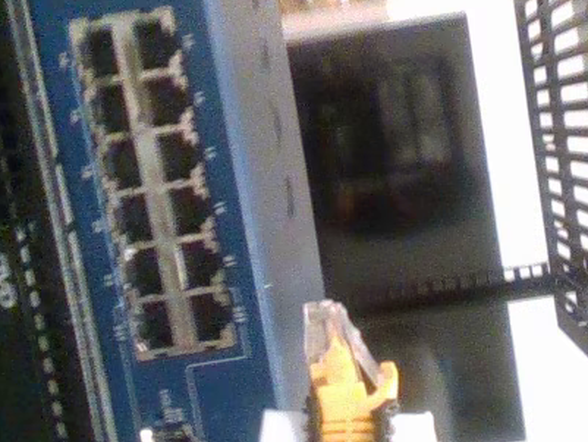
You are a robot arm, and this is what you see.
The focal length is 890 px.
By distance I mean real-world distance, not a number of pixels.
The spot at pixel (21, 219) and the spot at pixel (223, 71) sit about 2.5 in from each other.
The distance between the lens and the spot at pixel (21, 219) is 9.2 in.
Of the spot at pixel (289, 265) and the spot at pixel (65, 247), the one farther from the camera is the spot at pixel (289, 265).
